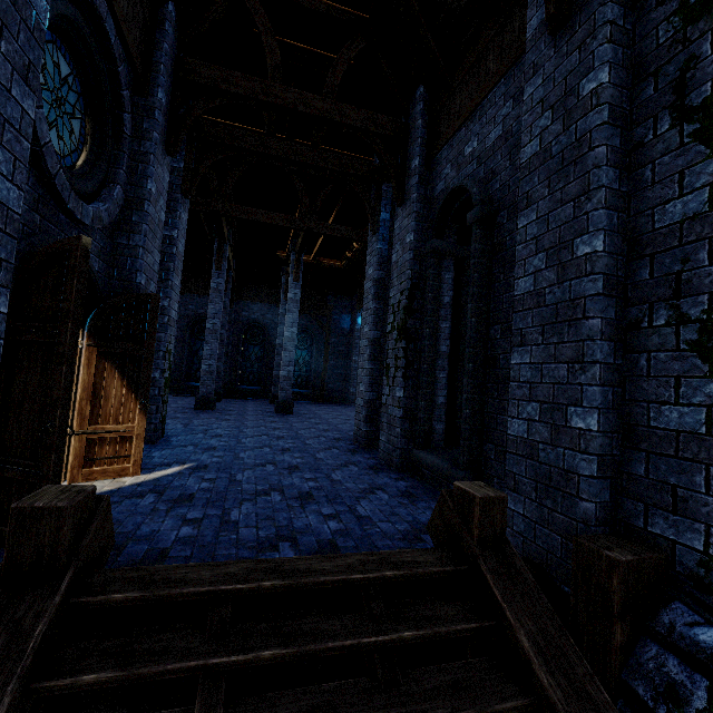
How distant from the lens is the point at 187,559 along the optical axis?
3.01 meters

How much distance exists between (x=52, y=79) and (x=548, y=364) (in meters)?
6.03

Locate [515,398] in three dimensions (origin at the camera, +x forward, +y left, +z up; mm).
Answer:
(3734, -1663, -438)

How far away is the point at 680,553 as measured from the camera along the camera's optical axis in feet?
8.11

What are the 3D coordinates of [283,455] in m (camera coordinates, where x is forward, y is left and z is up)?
(7.16, 1.47, -1.98)

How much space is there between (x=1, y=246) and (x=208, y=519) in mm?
3000

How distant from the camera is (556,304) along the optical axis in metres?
3.33

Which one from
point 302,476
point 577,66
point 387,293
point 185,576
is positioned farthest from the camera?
point 387,293

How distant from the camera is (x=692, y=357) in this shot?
2.51 metres

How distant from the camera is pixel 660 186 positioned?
2816mm

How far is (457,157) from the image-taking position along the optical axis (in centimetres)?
593

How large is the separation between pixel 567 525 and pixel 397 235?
606cm

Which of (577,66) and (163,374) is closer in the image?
(577,66)

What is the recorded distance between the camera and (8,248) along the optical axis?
101 inches

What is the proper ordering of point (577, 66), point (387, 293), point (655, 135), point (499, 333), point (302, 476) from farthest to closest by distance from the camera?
point (387, 293)
point (302, 476)
point (499, 333)
point (577, 66)
point (655, 135)

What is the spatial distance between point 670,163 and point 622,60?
116cm

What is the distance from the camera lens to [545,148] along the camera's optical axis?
3643 millimetres

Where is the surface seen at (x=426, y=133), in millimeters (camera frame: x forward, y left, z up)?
(6945, -1357, 4352)

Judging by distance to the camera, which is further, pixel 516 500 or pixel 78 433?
pixel 78 433

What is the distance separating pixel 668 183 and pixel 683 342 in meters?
1.25

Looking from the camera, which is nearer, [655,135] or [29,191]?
[655,135]

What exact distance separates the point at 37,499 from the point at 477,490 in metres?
2.96

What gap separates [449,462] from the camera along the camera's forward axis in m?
4.95
